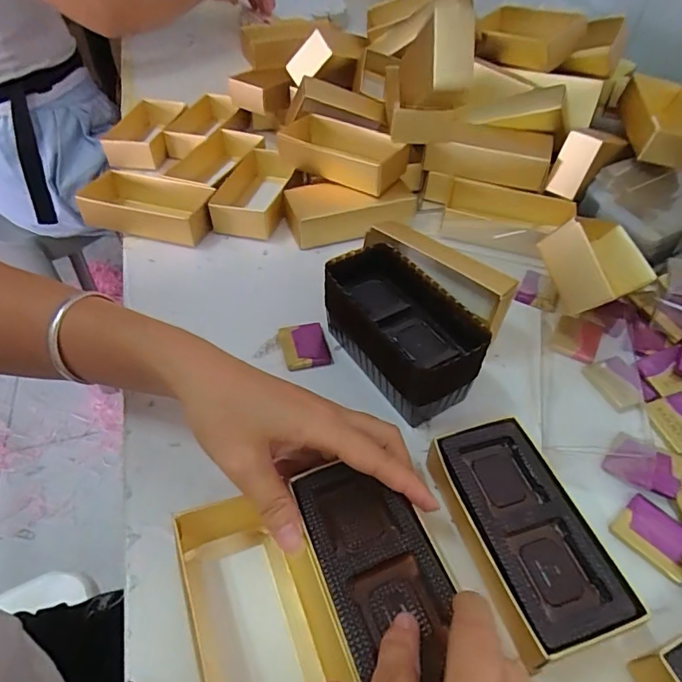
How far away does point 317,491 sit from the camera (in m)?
0.261

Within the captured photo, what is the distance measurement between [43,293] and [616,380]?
1.266 ft

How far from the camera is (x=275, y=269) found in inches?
17.59

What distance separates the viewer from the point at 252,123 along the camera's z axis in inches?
23.70

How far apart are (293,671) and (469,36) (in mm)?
496

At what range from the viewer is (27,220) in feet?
2.966

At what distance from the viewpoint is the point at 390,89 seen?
54.7 centimetres

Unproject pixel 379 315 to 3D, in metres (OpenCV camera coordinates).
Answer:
(0.026, -0.017, 0.331)

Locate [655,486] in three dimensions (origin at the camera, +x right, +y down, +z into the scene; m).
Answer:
(0.182, 0.084, 0.284)

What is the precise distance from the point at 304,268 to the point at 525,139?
0.825 feet

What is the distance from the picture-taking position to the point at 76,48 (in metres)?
0.927

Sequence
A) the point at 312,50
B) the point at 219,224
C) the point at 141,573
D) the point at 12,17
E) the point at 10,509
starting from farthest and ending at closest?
the point at 10,509 → the point at 12,17 → the point at 312,50 → the point at 219,224 → the point at 141,573

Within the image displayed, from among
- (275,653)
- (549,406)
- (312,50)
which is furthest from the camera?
(312,50)

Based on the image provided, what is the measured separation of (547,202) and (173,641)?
453 millimetres

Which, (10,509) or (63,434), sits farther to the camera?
(63,434)

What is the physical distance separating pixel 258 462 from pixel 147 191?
35.9 centimetres

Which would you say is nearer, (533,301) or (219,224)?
(533,301)

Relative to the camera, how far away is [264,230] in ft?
1.476

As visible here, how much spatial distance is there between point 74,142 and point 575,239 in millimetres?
870

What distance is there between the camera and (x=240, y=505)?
10.62 inches

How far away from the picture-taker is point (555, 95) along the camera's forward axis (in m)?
0.450

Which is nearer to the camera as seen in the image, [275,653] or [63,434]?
[275,653]

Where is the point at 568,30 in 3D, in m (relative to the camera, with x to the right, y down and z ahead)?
(0.232, -0.316, 0.499)
